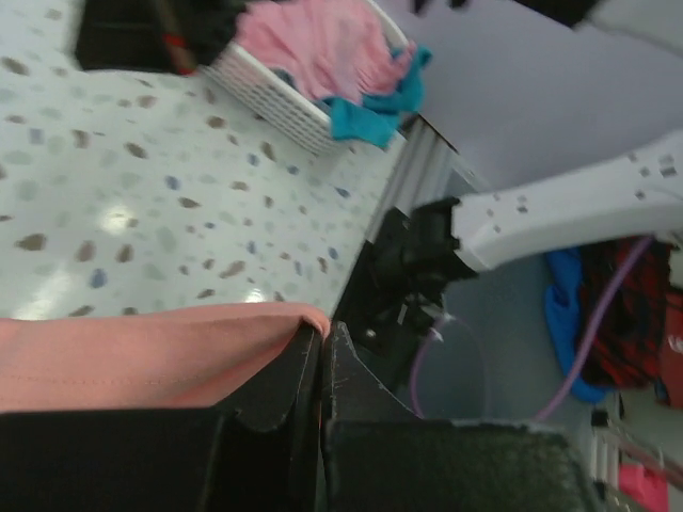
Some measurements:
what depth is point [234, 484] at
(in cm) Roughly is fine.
Estimated at 4 centimetres.
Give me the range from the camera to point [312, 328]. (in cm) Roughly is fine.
Estimated at 13 centimetres.
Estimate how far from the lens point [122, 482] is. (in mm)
Maybe 29 millimetres.
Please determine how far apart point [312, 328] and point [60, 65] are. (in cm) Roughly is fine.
It comes to 43 centimetres.
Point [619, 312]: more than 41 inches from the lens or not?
no
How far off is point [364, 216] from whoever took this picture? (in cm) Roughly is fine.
About 56 centimetres from the camera.
